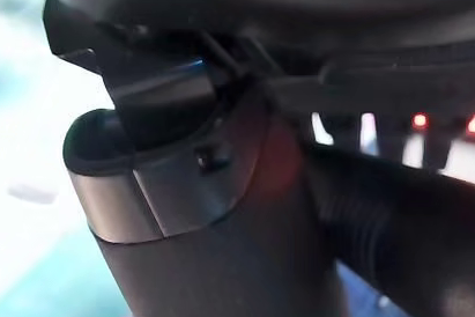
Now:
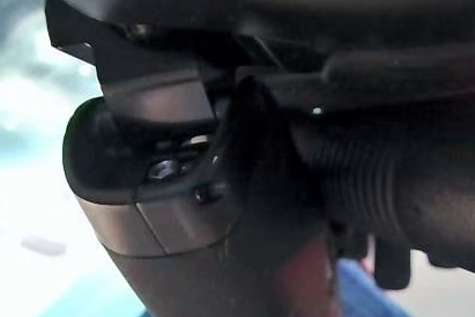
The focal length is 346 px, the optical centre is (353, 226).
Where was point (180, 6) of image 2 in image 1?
on the gripper
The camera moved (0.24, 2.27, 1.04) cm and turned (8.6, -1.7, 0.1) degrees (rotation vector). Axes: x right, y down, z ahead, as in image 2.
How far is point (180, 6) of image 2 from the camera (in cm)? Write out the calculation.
In image 1: it moves with the camera, so can't triangulate
Estimated depth: about 4.6 cm
